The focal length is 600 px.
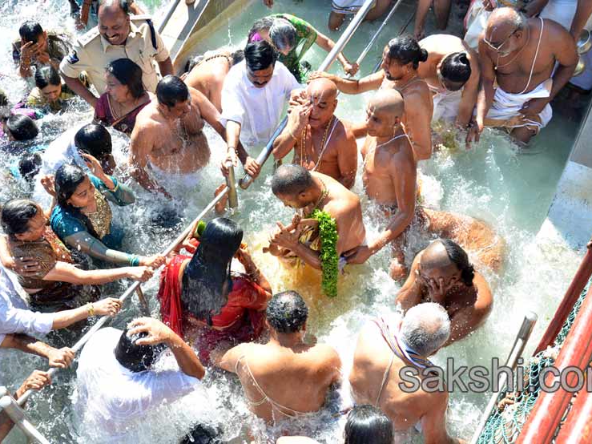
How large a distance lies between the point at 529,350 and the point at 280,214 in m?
2.38

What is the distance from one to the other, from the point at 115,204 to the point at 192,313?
1508 mm

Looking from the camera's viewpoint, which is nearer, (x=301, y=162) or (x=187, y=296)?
(x=187, y=296)

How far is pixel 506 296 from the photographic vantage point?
16.6 ft

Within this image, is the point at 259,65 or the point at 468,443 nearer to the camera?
the point at 468,443

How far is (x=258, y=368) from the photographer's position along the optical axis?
11.3 ft

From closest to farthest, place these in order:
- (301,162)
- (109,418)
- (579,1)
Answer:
(109,418) → (301,162) → (579,1)

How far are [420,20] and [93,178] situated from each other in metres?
4.24

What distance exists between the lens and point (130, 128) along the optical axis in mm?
5385

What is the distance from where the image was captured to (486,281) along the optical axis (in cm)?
457

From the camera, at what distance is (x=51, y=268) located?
13.1 feet

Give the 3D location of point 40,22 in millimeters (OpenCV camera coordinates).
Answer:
(-3688, -2887, 8464)

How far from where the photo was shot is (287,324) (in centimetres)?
341

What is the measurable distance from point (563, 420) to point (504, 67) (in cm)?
428

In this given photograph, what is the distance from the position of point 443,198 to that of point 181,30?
12.1ft

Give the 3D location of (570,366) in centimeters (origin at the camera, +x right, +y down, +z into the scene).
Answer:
(104, 55, 233)

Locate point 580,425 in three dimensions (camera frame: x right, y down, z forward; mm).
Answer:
(907, 652, 1970)

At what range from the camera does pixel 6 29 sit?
8497mm

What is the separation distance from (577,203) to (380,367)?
3.07 metres

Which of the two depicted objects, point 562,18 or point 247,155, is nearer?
point 247,155

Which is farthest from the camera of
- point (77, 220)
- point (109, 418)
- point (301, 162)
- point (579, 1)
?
point (579, 1)

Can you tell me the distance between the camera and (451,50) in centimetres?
562

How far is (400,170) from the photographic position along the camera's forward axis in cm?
447
